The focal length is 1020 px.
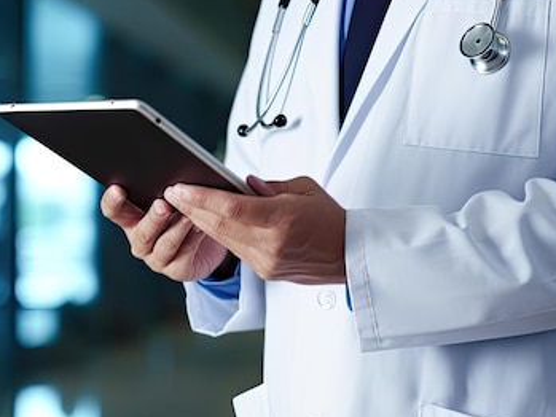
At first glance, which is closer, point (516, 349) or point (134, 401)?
point (516, 349)

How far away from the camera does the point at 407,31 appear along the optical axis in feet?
3.83

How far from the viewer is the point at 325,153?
49.0 inches

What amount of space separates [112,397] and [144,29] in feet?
12.0

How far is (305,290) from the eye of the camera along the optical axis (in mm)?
1230

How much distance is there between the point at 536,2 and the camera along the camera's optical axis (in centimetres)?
113

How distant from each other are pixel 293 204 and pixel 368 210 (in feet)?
0.33

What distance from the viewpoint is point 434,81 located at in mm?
1144

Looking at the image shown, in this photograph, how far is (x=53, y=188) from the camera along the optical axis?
7.07m

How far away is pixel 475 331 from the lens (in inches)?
40.8

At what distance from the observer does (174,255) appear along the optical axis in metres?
1.22

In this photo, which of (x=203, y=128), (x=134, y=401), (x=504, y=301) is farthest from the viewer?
(x=203, y=128)

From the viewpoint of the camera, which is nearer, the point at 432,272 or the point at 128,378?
the point at 432,272

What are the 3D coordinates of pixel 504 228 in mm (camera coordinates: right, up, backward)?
(221, -20, -1007)

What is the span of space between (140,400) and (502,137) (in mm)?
5214

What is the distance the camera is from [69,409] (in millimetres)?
5788

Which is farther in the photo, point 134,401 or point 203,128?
point 203,128

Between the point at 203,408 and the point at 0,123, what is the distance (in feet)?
7.32

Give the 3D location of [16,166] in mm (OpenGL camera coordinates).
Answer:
(-1719, 278, -6643)

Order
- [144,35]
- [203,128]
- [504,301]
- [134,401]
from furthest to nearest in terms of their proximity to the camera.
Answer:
[203,128] → [144,35] → [134,401] → [504,301]

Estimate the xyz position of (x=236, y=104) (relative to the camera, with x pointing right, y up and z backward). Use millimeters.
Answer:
(-64, 161, -1578)

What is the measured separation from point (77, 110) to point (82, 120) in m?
0.03

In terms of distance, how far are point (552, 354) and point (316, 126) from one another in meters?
0.40
